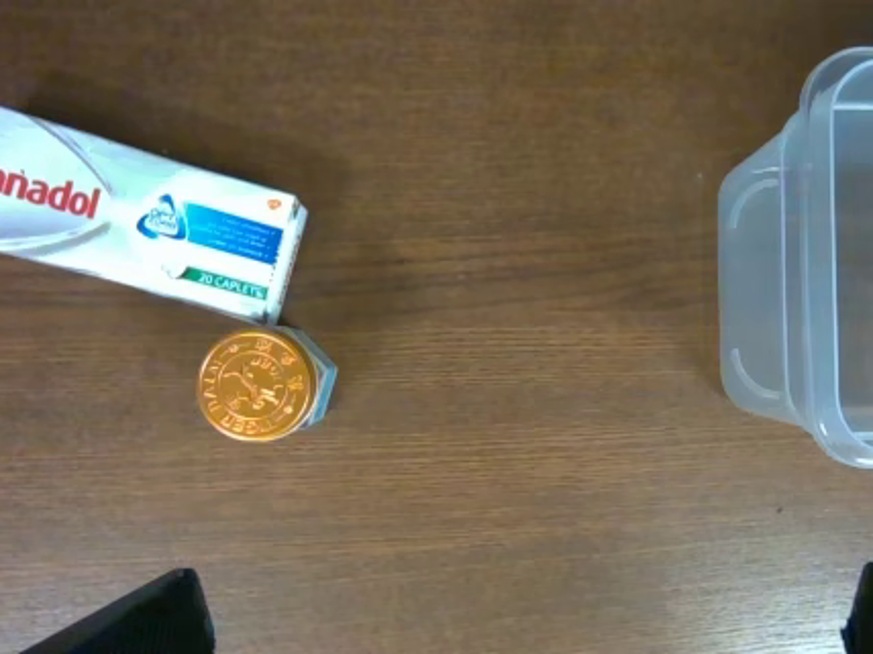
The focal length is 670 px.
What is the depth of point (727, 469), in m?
0.306
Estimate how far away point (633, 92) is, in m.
0.299
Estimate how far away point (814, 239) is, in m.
0.215
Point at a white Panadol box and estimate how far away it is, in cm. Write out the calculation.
Pixel: (115, 200)
Edge pixels: (100, 275), (136, 150)
Size in the image = √((136 − 100)² + (275 − 150)²) = 130 px
Real size ≈ 4.8 cm
Distance from the camera = focal length × real size ÷ size in the image = 670 × 4.8 ÷ 130 = 24.7 cm
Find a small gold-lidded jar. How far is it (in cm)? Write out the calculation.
Pixel: (264, 384)
Edge pixels: (267, 329), (267, 441)
Size in the image = 441 − 329 = 112 px
Real size ≈ 3.8 cm
Distance from the camera = focal length × real size ÷ size in the image = 670 × 3.8 ÷ 112 = 22.7 cm
